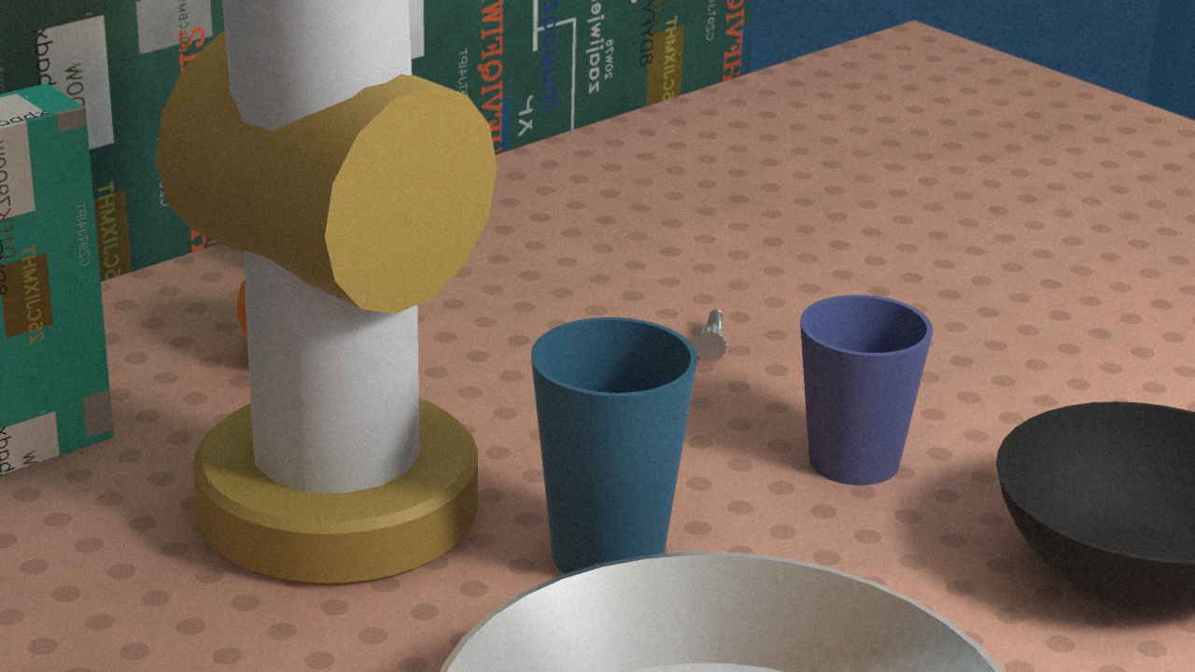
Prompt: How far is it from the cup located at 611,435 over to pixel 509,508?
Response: 125 millimetres

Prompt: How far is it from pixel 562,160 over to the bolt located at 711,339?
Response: 290 millimetres

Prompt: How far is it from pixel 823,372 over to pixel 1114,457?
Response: 152 millimetres

